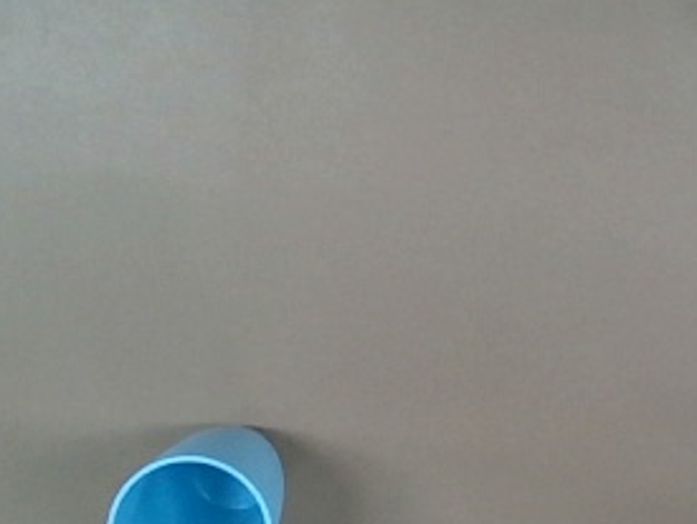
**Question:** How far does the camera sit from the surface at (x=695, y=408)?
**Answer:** 21.6 inches, roughly.

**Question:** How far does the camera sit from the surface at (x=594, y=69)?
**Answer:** 21.2 inches, roughly.

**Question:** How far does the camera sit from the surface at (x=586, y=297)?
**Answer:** 21.7 inches, roughly.

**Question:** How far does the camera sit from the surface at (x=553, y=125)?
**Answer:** 21.5 inches, roughly.

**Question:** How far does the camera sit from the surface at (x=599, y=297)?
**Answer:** 21.7 inches, roughly.

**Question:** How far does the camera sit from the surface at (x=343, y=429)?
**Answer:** 22.9 inches, roughly.

